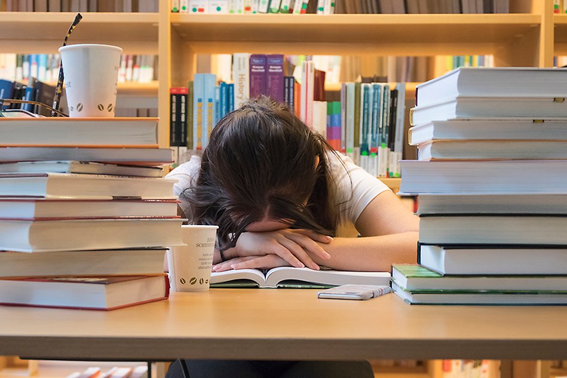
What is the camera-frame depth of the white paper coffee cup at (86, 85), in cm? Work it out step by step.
Edges: (90, 43), (90, 117)
Physical span across the view ≈ 9.9 cm
Apparent span = 117 − 43 = 74 px
Focal length ≈ 620 px
Depth = focal length × physical span / apparent span = 620 × 9.9 / 74 = 82.9 cm
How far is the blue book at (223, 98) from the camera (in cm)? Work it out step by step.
Edges: (222, 82), (222, 118)
Physical span across the view ≈ 12.7 cm
Apparent span = 118 − 82 = 36 px
Depth = focal length × physical span / apparent span = 620 × 12.7 / 36 = 218.7 cm
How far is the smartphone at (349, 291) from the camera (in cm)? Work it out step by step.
Edges: (317, 292), (390, 292)
Physical span across the view ≈ 10.0 cm
Apparent span = 390 − 317 = 73 px
Depth = focal length × physical span / apparent span = 620 × 10.0 / 73 = 84.9 cm
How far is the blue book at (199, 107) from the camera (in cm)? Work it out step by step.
Edges: (198, 73), (198, 150)
Physical span across the view ≈ 26.7 cm
Apparent span = 150 − 73 = 77 px
Depth = focal length × physical span / apparent span = 620 × 26.7 / 77 = 215.0 cm
